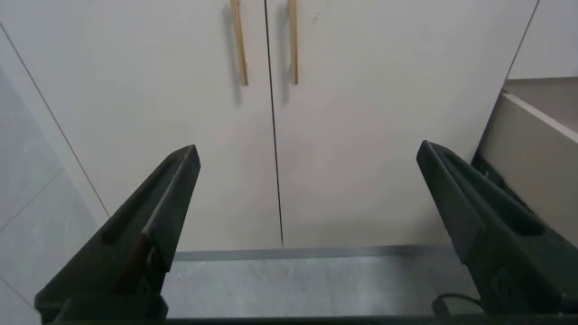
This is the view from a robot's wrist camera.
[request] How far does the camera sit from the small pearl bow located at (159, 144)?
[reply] I can't tell, because I don't see any small pearl bow.
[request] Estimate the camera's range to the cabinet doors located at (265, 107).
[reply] 54 centimeters
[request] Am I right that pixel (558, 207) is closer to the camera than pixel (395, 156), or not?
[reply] yes
